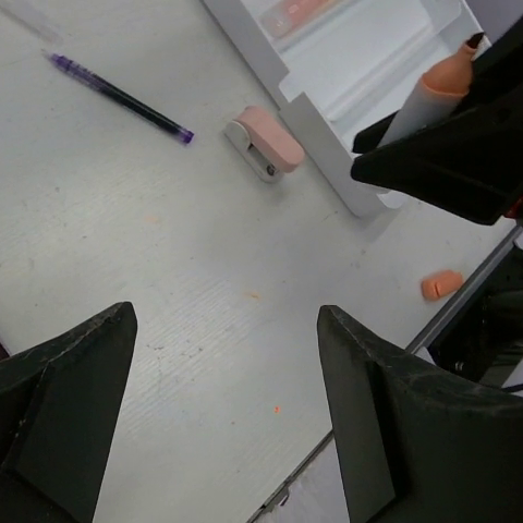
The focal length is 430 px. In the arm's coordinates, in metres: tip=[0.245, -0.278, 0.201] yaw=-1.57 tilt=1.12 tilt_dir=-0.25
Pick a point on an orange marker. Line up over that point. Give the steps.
Orange marker: pixel (438, 286)
Spot straight below the gripper: (117, 327)
Error right in the picture ≈ 0.318 m
Error up in the picture ≈ 0.049 m
Picture right, in the arm's axes = (cos(yaw), sin(yaw)) = (cos(-1.57), sin(-1.57)) = (0.001, -1.000)
Picture up, in the arm's axes = (-sin(yaw), cos(yaw)) = (1.000, 0.001)
Move = error right × picture right + error up × picture up = 0.318 × (0.001, -1.000) + 0.049 × (1.000, 0.001) = (0.049, -0.318) m
New position = tip + move = (0.245, -0.278) + (0.049, -0.318) = (0.294, -0.596) m
Distance to move = √(0.049² + (-0.318)²) = 0.322 m
Lined up before the move (within 0.02 m)? 0.322 ≥ 0.02, so no
